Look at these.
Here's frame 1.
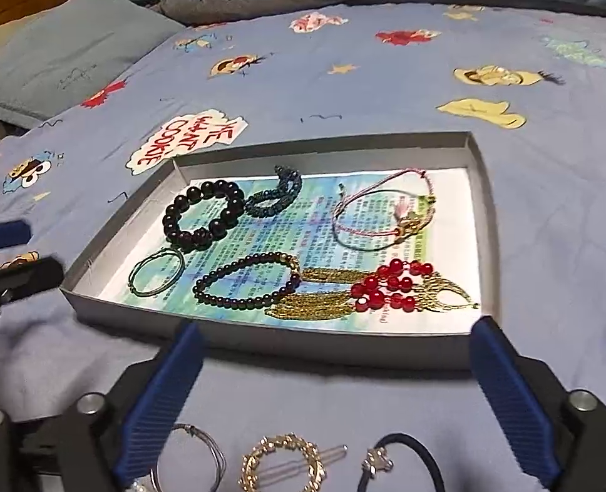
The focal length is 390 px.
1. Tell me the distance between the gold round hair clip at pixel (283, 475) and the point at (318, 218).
19.0 cm
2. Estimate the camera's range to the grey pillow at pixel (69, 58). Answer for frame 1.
78.4 cm
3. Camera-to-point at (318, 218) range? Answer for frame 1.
29.4 cm
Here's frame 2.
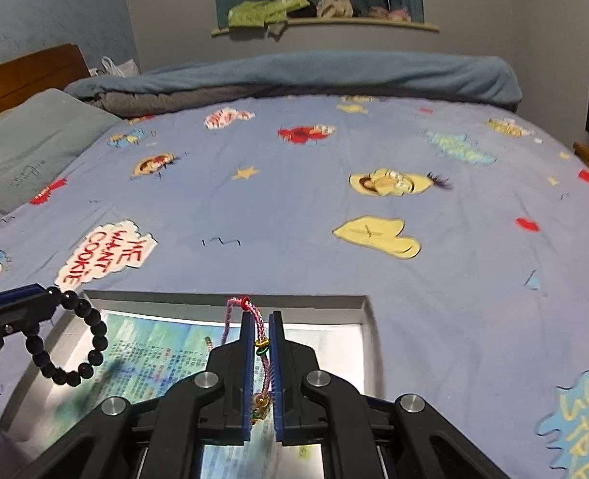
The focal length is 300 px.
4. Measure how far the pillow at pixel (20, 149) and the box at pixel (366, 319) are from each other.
102.8 cm
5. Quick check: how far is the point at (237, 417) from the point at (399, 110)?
85.9 cm
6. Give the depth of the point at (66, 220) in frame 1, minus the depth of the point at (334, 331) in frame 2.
15.7 cm
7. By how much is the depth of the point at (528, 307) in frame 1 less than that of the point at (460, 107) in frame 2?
59.0 cm
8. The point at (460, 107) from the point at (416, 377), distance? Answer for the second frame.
90.4 cm
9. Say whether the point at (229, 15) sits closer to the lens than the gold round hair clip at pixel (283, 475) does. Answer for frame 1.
no
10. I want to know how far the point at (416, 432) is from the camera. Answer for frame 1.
15.7 cm
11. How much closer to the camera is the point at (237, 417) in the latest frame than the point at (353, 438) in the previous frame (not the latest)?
10.2 cm
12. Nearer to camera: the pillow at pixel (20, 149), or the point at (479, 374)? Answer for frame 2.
the point at (479, 374)
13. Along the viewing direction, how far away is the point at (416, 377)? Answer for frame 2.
19.3 cm
